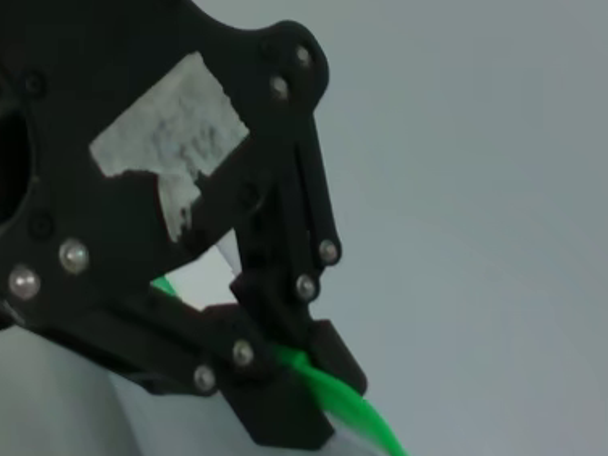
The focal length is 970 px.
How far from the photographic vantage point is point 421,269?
48.3 cm

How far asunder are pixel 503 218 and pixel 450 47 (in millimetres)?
87

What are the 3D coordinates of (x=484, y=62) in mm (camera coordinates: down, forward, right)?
(-78, 461, 84)

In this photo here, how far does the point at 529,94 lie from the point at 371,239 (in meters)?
0.109

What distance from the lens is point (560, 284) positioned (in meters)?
0.440

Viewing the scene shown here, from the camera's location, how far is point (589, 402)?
0.433 meters

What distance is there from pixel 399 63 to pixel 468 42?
0.039 metres

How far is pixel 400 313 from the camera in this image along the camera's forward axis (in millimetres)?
492

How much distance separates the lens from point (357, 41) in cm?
50.5

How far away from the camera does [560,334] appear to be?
17.34 inches

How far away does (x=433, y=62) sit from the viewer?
477 millimetres

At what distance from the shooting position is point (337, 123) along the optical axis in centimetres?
51.2

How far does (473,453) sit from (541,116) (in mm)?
159

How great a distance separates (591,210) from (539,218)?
0.078 ft

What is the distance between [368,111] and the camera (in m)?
0.501

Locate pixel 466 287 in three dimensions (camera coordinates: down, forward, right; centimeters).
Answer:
(2.8, 46.8, 7.6)

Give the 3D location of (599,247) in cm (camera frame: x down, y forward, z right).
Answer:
(0.8, 42.8, 12.5)

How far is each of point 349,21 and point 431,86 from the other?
63 millimetres
